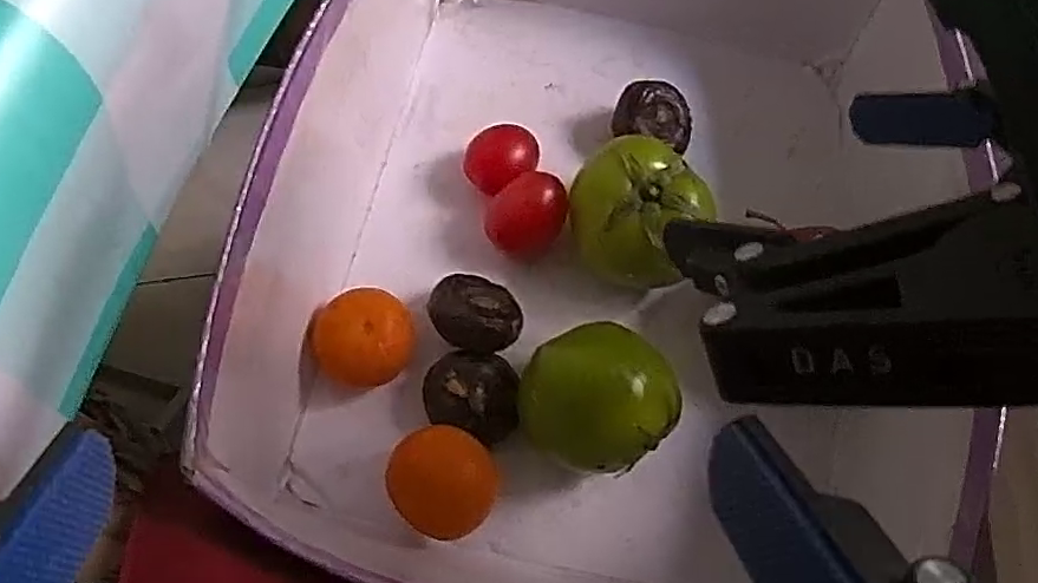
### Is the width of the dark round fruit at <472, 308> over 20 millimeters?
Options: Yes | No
Yes

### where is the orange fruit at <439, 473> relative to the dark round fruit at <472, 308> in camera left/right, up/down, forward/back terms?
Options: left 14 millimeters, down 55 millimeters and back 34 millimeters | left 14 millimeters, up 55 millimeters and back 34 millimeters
left 14 millimeters, down 55 millimeters and back 34 millimeters

